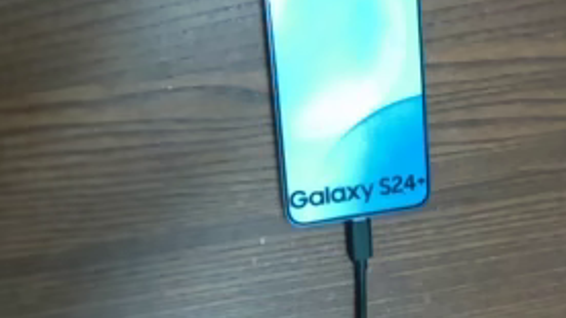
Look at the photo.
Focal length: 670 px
Query: distance point (503, 27) and point (421, 40)
(A) 5.1 cm (B) 10.6 cm
Result: A
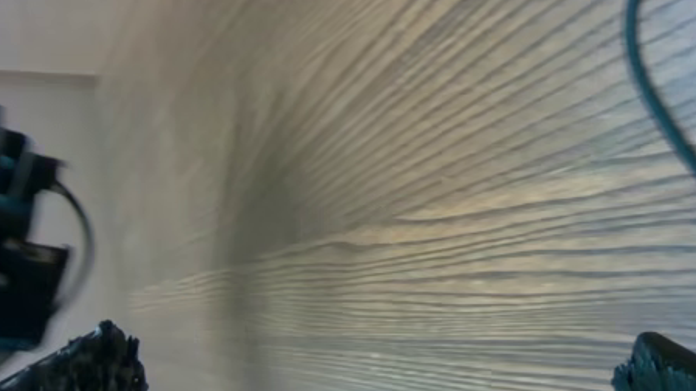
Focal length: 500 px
Query: distance point (61, 123) and point (92, 165)
(A) 28.8 cm (B) 9.0 cm (C) 16.1 cm
Result: B
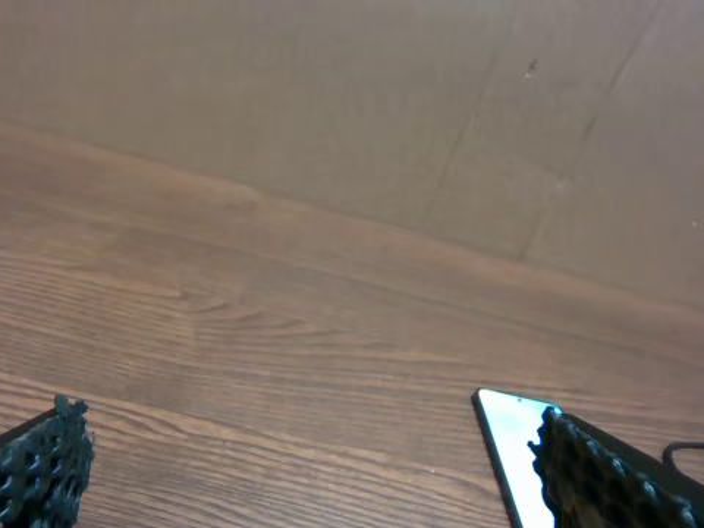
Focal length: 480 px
Query: distance point (341, 379) and point (53, 25)
(A) 27.5 cm (B) 51.8 cm
Result: B
